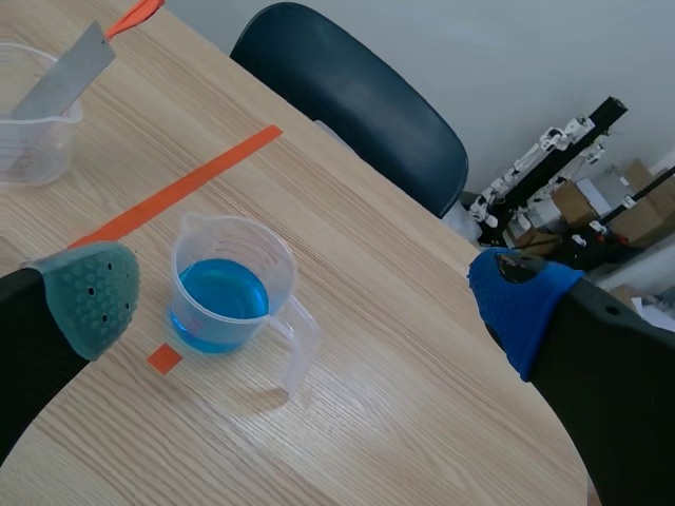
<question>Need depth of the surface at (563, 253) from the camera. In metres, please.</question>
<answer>1.901 m</answer>
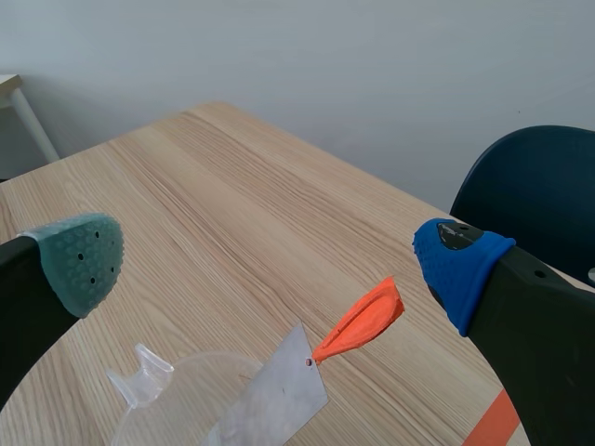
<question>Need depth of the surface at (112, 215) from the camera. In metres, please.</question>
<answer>0.488 m</answer>
